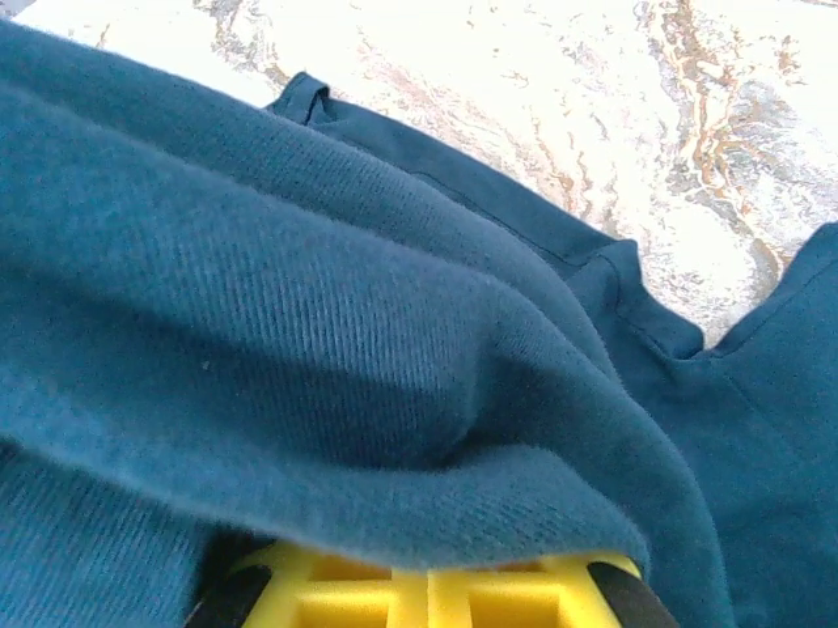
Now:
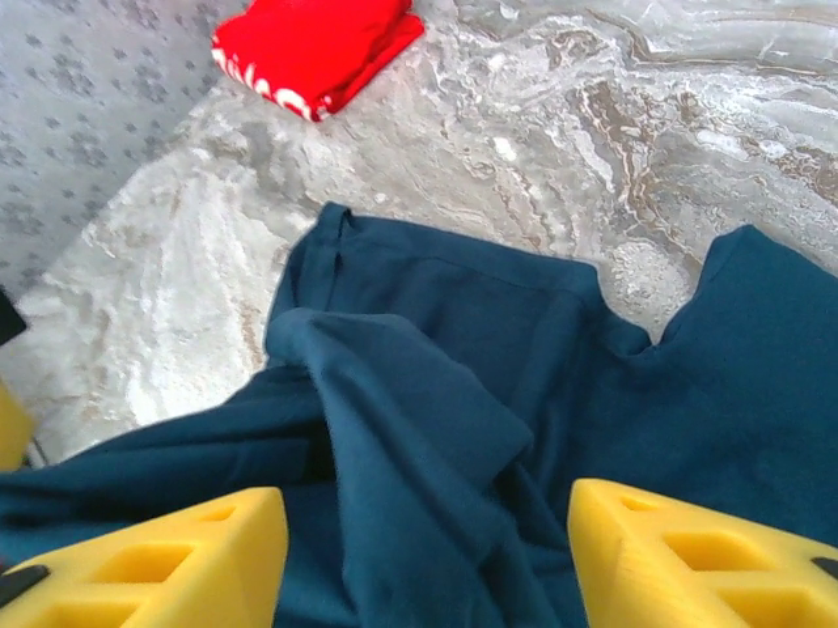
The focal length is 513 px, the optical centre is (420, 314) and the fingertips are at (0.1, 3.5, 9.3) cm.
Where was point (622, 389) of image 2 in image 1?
[654, 398]
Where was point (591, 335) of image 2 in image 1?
[617, 320]
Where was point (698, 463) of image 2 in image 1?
[759, 514]
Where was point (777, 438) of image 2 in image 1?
out of view
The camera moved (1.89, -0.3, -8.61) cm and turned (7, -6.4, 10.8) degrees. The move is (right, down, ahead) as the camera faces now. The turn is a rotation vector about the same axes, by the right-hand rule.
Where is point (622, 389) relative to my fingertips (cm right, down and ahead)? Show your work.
Same point in image 1: (654, 398)
Lens distortion: small
Without the rotation = (654, 398) rotated by (-7, 6.4, -10.8) degrees = (753, 415)
Shift in x = 753 - 622 = 131 px
Pixels from centre = 753 - 420 = 333 px
Depth = (focal length * move right - pixels from centre * move ahead) / shift = (513 * 1.89 - 333 * (-8.61)) / 131 = (969.57 - (-2867.13)) / 131 = 3836.7 / 131 = 29.3 cm
Right of the camera = (x - centre x) * depth / focal length = (622 - 420) * 29.3 / 513 = 11.5 cm
Down from the camera = (y - centre y) * depth / focal length = (389 - 314) * 29.3 / 513 = 4.3 cm
Offset = (right, down, depth) - fingertips = (11.5, 4.3, 29.3) - (0.1, 3.5, 9.3) = (11.4, 0.8, 20.0) cm
Between the fingers? no
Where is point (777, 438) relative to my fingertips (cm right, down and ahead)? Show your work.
Same point in image 1: out of view, so can't triangulate
Depth ~ 24.6 cm
Right of the camera ~ 17.3 cm
Down from the camera ~ 6.1 cm
Offset = (right, down, depth) - fingertips = (17.3, 6.1, 24.6) - (0.1, 3.5, 9.3) = (17.2, 2.6, 15.3) cm
Between the fingers? no
